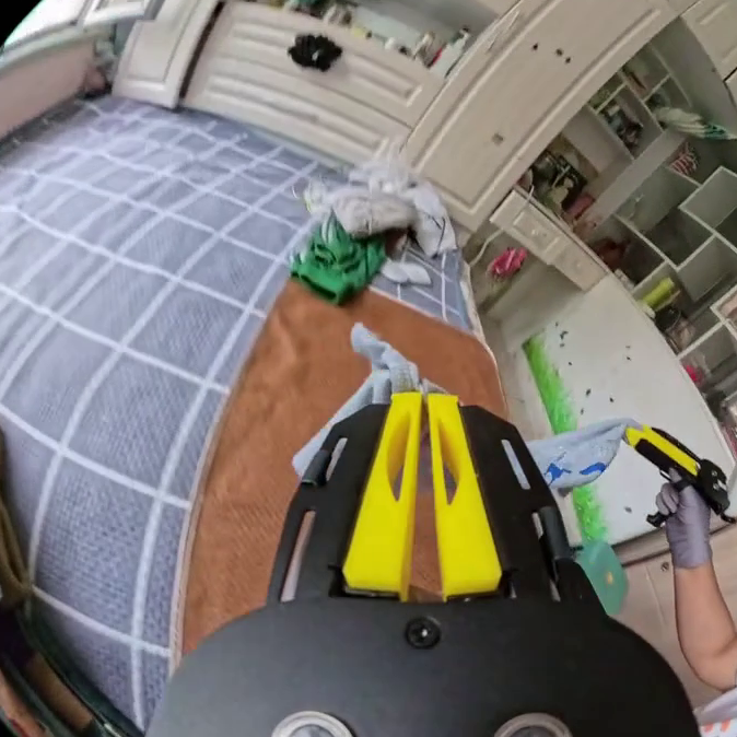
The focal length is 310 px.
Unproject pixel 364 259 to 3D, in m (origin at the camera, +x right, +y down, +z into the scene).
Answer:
(-0.031, -0.552, 1.526)

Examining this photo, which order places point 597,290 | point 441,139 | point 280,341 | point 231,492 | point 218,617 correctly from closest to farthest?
1. point 218,617
2. point 231,492
3. point 280,341
4. point 441,139
5. point 597,290

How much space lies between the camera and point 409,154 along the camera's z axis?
2030mm

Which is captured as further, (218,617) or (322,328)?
(322,328)

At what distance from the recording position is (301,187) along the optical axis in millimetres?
1778

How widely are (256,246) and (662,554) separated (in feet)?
10.859

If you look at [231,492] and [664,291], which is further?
[664,291]

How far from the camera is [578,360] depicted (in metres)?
2.697

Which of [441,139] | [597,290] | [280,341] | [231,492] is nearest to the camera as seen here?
[231,492]

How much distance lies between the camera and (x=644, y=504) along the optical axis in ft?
5.287

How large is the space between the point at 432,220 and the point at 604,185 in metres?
2.606

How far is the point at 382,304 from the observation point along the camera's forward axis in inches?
55.86

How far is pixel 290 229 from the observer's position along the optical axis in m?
1.469

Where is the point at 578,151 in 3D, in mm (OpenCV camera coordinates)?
(2279, -2650, 2530)

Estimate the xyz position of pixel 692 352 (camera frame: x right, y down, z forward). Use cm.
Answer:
(270.7, -22.2, 164.2)

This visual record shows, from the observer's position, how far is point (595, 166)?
2.601 m

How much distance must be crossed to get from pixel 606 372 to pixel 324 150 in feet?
10.260

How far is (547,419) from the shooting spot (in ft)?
9.289

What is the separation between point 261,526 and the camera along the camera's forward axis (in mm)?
654

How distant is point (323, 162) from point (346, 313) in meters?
1.602

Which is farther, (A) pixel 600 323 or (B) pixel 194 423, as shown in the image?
(A) pixel 600 323

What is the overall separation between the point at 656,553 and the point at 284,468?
2.738m

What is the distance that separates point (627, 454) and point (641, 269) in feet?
7.204
